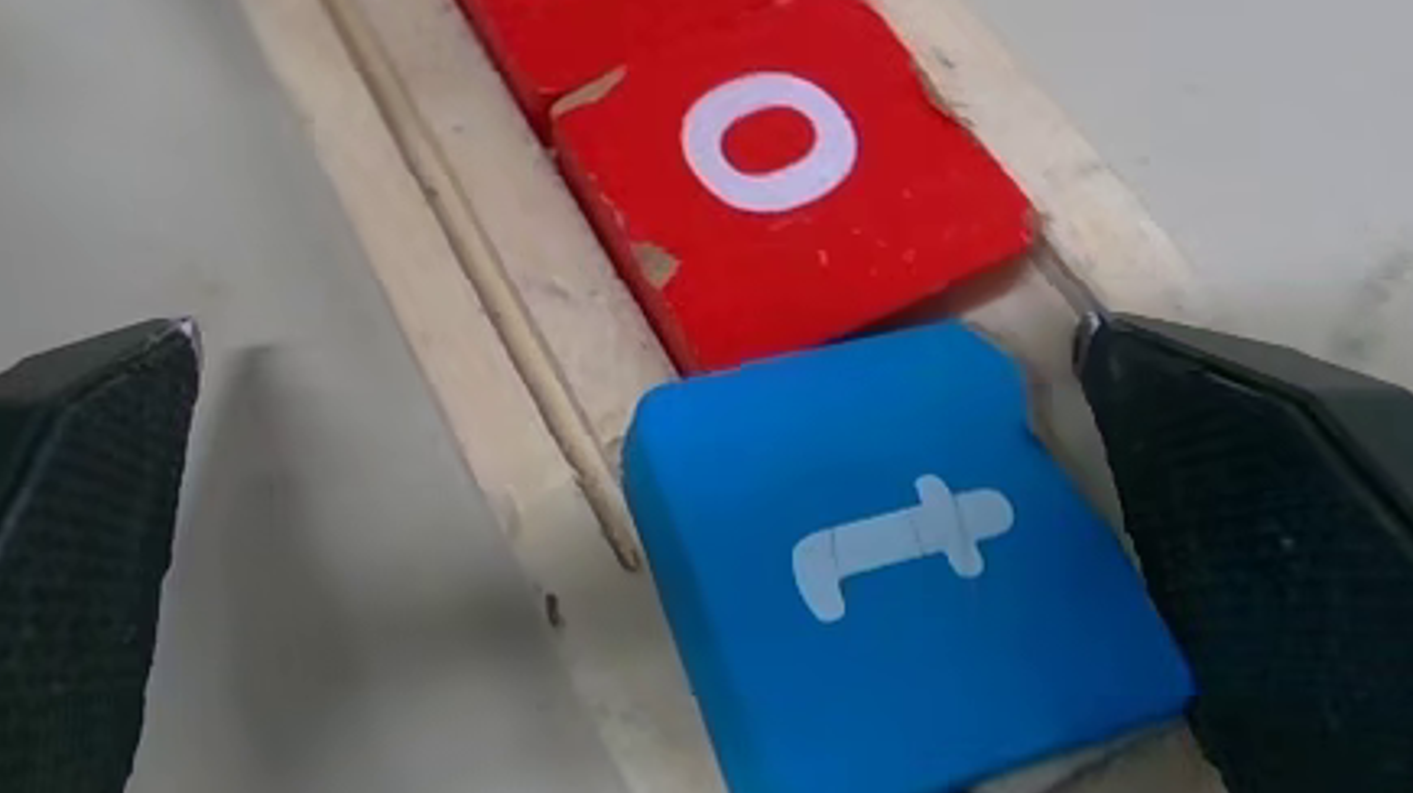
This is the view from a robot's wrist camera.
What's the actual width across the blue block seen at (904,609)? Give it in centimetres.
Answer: ~3 cm
